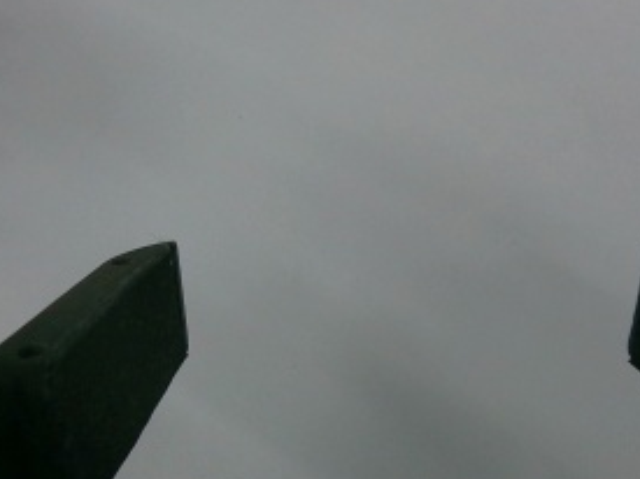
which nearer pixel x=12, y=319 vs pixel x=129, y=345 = Pixel x=129, y=345
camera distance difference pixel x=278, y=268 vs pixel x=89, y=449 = 0.096 metres
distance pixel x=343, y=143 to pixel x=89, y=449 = 0.147 metres
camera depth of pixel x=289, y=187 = 0.183 metres
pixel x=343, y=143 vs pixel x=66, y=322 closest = Pixel x=66, y=322
